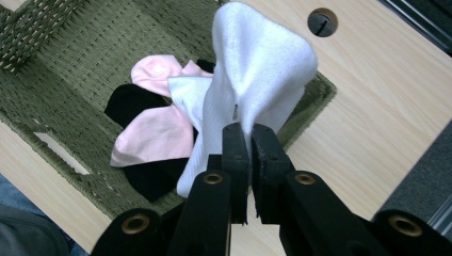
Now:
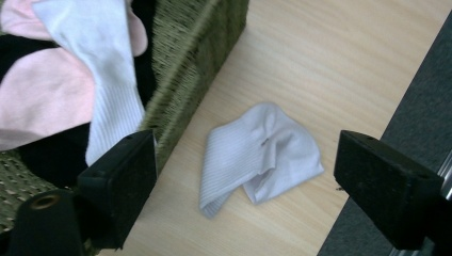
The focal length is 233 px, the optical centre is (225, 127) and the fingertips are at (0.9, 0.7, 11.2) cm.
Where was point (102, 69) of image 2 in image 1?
[203, 131]
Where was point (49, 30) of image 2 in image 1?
[172, 95]
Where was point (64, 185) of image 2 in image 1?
[153, 199]
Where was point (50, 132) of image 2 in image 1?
[150, 160]
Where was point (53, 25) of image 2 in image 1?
[177, 93]
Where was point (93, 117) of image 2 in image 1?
[191, 160]
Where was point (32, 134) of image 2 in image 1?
[138, 159]
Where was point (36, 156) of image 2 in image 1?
[136, 175]
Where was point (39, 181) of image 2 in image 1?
[137, 194]
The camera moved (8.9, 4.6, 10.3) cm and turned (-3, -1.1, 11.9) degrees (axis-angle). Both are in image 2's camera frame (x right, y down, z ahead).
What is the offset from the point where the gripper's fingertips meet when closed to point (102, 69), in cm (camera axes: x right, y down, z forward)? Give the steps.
Match in image 1: (203, 131)
Lens distortion: small
With the camera's turn undone = (203, 131) rotated by (3, 1.1, -11.9) degrees = (208, 123)
Disparity in x = 208 - 102 = 106 px
Pixels from centre = 208 - 225 = -17 px
Depth = (focal length × move right - pixels from centre × move ahead) / disparity = (233 × 8.9 - (-17) × 10.3) / 106 = (2073.7 - (-175.1)) / 106 = 2248.8 / 106 = 21.2 cm
Right of the camera ≈ -11.4 cm
Down from the camera ≈ -5.3 cm
Offset = (right, down, depth) - fingertips = (-11.4, -5.3, 21.2) - (0.9, 0.7, 11.2) = (-12.3, -6.0, 10.0) cm
Would closing now pinch that exact spot? no
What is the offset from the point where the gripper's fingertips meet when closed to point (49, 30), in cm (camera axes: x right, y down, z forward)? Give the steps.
Match in image 1: (172, 95)
Lens distortion: small
With the camera's turn undone = (172, 95) rotated by (3, 1.1, -11.9) degrees = (170, 94)
Disparity in x = 170 - 49 = 121 px
Pixels from centre = 170 - 225 = -55 px
Depth = (focal length × move right - pixels from centre × move ahead) / disparity = (233 × 8.9 - (-55) × 10.3) / 121 = (2073.7 - (-566.5)) / 121 = 2640.2 / 121 = 21.8 cm
Right of the camera ≈ -16.7 cm
Down from the camera ≈ -9.2 cm
Offset = (right, down, depth) - fingertips = (-16.7, -9.2, 21.8) - (0.9, 0.7, 11.2) = (-17.6, -9.9, 10.6) cm
Would closing now pinch that exact spot? no
